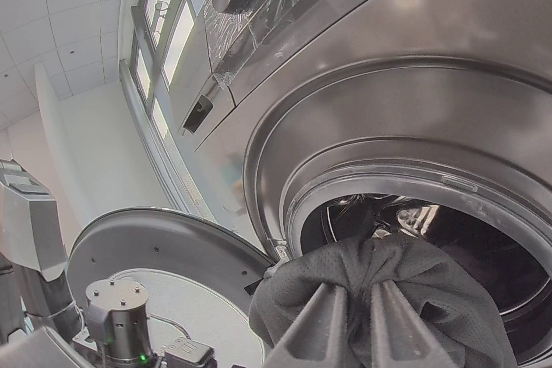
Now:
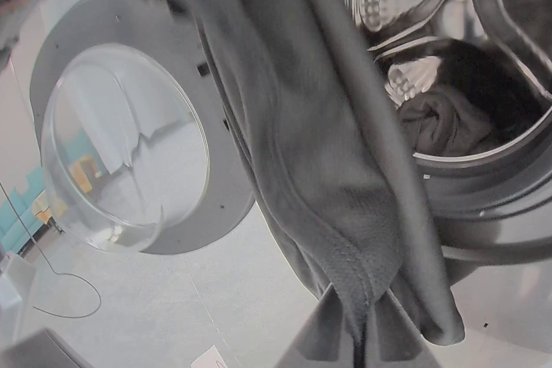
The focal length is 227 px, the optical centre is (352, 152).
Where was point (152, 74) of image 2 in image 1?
[203, 294]
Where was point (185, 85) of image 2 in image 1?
[235, 300]
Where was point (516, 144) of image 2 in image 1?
[520, 310]
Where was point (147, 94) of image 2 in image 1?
[203, 313]
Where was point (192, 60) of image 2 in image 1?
[238, 282]
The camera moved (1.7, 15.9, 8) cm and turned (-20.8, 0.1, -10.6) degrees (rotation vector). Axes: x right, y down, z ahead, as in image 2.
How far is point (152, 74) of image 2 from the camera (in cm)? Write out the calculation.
Match in image 1: (203, 294)
Lens distortion: too large to triangulate
Estimated depth ≈ 22.3 cm
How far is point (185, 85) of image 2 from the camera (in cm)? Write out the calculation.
Match in image 1: (235, 300)
Lens distortion: too large to triangulate
Estimated depth ≈ 24.7 cm
